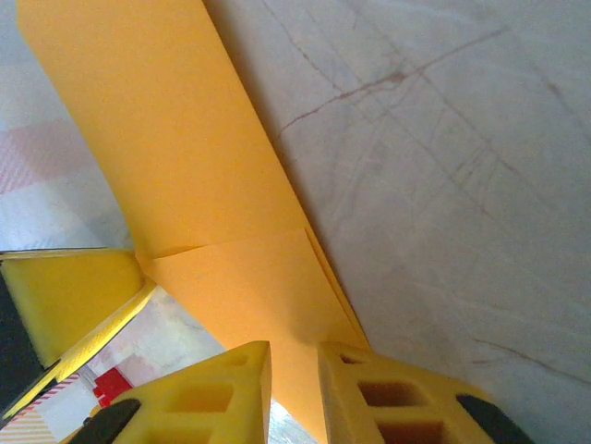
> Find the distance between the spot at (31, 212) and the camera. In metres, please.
0.293 metres
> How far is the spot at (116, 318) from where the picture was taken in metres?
0.136 metres
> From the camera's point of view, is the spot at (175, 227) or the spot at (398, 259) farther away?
The spot at (175, 227)
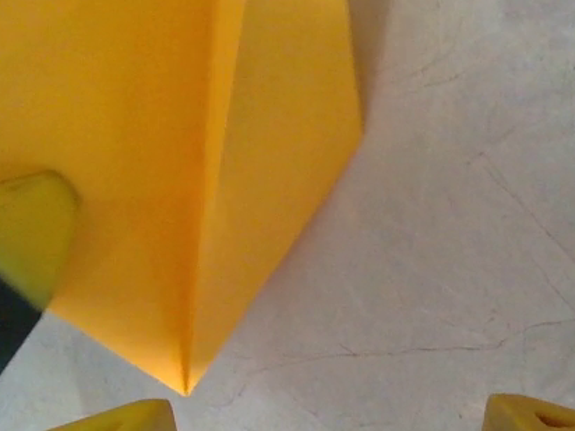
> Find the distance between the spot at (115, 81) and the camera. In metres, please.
0.172 metres
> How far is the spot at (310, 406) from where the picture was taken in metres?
0.230 metres
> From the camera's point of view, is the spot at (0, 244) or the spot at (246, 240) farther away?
The spot at (246, 240)
